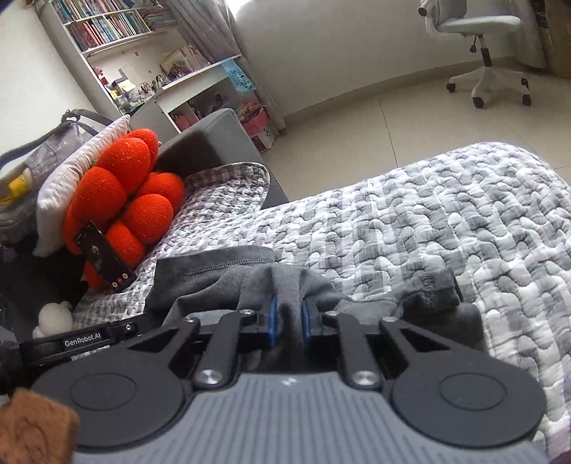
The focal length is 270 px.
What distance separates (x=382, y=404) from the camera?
1.80 inches

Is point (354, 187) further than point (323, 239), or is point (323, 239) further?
point (354, 187)

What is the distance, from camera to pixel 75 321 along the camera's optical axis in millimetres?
485

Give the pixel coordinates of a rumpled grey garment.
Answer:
[221, 282]

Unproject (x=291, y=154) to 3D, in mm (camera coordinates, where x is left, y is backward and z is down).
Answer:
(-25, -1574, -500)

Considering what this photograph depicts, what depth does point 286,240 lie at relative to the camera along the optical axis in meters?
0.297

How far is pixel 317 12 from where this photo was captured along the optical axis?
52.35 inches

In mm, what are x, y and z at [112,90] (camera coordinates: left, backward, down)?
(897, -992, -754)

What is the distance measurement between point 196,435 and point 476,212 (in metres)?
0.241

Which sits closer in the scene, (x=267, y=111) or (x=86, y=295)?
(x=86, y=295)

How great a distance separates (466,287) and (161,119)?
1257 millimetres

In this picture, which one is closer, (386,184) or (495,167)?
(495,167)

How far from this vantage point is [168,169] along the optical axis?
2.200ft

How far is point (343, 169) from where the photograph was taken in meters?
1.160

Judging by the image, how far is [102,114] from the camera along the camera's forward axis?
3.319 feet

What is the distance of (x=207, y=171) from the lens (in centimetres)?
64.0

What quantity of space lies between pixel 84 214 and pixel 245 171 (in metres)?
0.387

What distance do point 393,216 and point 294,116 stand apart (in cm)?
194.5
